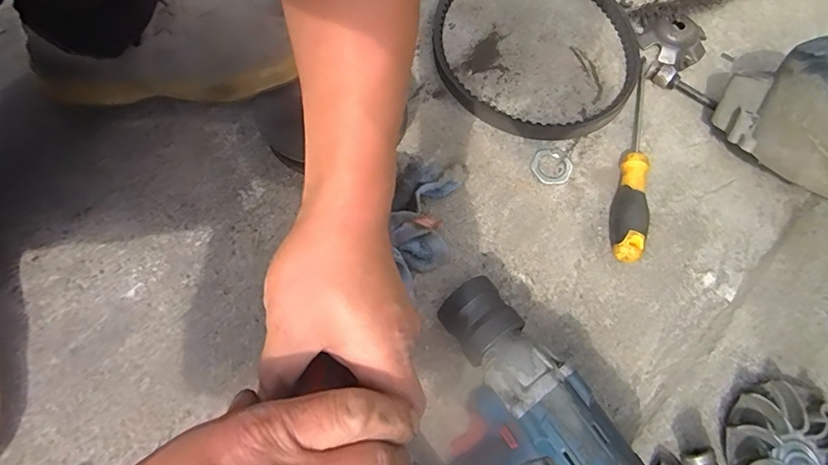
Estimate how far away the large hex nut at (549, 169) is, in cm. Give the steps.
Opposite edges: (529, 167), (573, 167)
True size ≈ 4.4 cm
Size in the image = 573 − 529 = 44 px
Focal length ≈ 470 px
Distance = focal length × true size ÷ size in the image = 470 × 4.4 ÷ 44 = 47.0 cm
